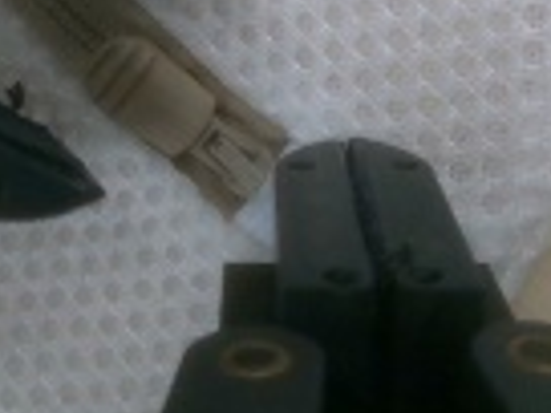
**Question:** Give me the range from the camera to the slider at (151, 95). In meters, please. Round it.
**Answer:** 0.11 m

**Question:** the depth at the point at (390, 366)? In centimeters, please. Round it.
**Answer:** 7 cm

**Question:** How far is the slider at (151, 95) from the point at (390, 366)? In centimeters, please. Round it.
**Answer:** 5 cm

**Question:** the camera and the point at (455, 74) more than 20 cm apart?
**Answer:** no

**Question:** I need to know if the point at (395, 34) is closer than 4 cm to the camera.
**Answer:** no

